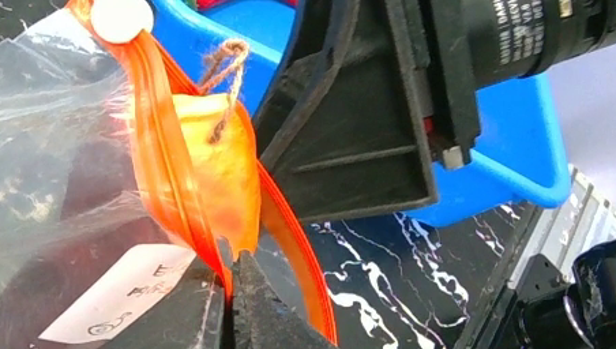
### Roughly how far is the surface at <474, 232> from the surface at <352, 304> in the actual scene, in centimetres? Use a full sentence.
The direct distance between the surface at <474, 232> and the surface at <352, 304> works out to 20.2 centimetres.

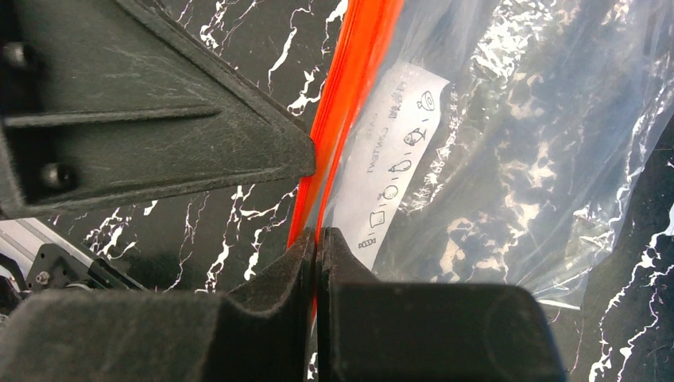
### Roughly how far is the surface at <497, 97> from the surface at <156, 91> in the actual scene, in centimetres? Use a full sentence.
The direct distance between the surface at <497, 97> and the surface at <156, 91> works out to 26.9 centimetres.

